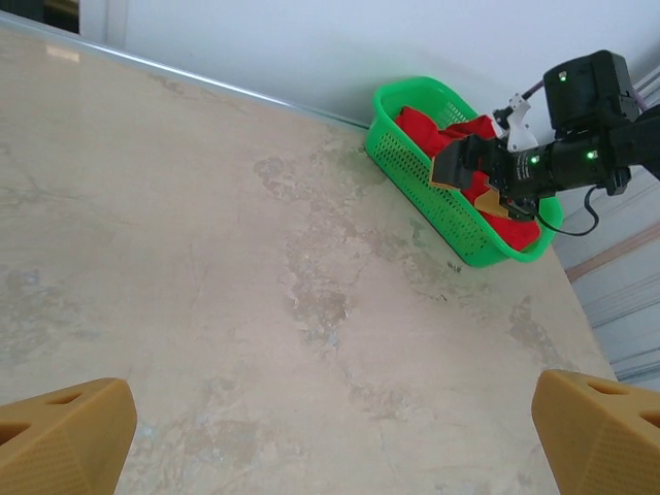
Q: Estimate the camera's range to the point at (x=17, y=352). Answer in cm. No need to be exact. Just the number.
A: 34
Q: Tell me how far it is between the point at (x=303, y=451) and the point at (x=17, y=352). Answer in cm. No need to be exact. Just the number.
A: 28
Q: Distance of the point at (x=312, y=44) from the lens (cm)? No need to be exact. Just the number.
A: 69
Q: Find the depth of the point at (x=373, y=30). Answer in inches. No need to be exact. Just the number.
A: 27
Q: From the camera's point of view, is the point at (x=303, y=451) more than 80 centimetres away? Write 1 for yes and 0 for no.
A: 0
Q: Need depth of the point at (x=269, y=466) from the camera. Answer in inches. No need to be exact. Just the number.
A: 15
